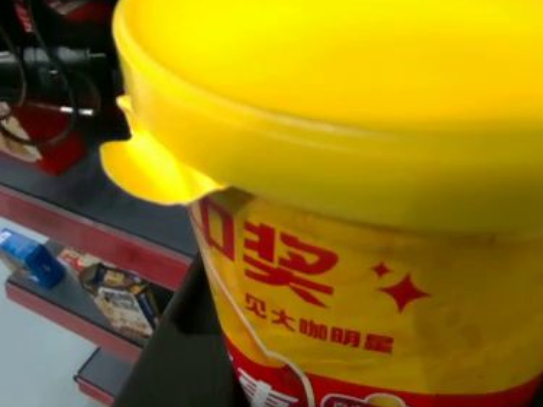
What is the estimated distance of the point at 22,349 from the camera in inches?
60.92

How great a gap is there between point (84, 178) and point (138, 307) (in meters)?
0.27

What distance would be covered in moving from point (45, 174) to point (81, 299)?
40.8 centimetres

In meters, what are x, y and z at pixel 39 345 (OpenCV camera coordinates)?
(-0.711, 0.439, 1.543)

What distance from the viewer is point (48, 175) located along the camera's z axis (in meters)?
0.65

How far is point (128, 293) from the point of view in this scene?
790mm

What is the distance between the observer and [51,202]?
61.0cm

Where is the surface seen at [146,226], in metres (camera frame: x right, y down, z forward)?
(-0.137, 0.025, 0.545)

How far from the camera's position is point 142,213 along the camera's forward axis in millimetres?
561

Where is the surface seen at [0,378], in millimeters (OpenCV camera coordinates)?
(-802, 524, 1499)

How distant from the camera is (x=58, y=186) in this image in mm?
628

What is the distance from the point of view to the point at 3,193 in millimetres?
645

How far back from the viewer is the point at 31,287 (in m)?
1.02

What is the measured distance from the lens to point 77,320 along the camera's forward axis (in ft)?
3.15
